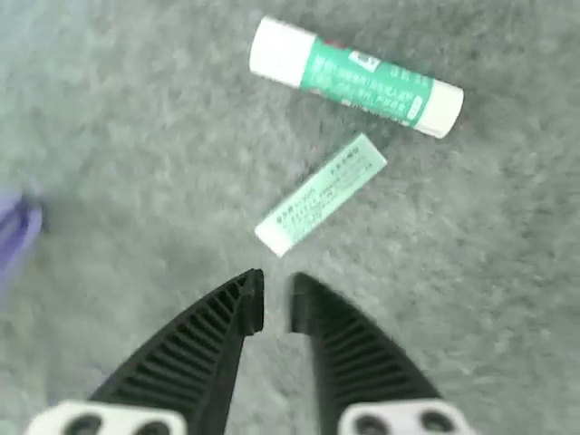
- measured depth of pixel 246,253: 188 mm
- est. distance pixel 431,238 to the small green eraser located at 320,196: 55 mm
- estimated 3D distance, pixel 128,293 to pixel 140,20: 122 mm
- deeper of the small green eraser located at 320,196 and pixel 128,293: pixel 128,293
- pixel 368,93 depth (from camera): 157 mm
